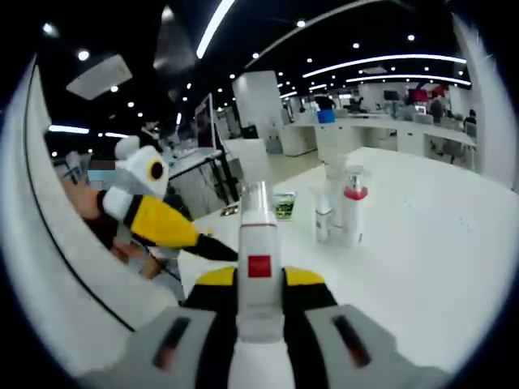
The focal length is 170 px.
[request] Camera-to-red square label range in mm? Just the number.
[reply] 99
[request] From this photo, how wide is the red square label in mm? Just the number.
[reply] 14
